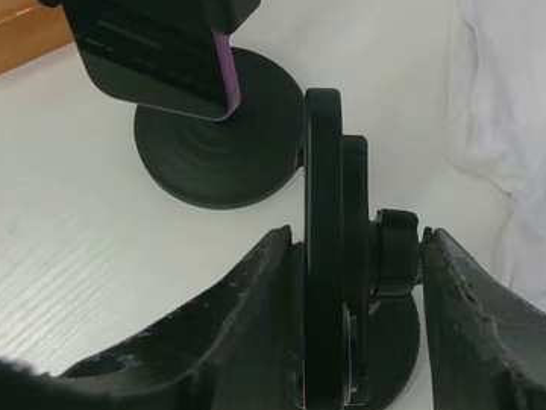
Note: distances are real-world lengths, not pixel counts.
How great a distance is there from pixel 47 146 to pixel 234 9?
0.250m

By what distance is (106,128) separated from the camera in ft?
1.450

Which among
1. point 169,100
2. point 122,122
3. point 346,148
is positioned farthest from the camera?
point 122,122

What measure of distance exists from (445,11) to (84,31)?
300mm

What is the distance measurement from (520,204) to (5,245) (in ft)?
1.054

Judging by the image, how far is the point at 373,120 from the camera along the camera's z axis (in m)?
0.445

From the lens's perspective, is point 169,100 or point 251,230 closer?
point 169,100

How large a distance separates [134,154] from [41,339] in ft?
0.402

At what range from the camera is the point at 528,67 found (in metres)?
0.452

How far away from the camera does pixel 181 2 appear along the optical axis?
0.230 meters

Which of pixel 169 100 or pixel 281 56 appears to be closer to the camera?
pixel 169 100

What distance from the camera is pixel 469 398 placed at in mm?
83

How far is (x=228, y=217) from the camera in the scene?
1.390 feet

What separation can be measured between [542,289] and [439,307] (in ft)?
1.025

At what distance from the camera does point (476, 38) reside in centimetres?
45.3

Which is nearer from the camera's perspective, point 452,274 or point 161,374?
point 161,374

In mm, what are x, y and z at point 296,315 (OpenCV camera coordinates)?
(5, 23, 139)

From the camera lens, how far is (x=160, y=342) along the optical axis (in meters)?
0.087

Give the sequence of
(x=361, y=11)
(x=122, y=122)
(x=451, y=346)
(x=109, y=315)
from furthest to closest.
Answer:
(x=361, y=11) → (x=122, y=122) → (x=109, y=315) → (x=451, y=346)

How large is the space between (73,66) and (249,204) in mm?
153

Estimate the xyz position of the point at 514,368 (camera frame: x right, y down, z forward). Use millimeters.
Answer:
(26, 18, 69)

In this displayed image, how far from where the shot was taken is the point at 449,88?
17.52 inches

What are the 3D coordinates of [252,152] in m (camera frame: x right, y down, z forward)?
(-0.011, -0.033, 0.420)
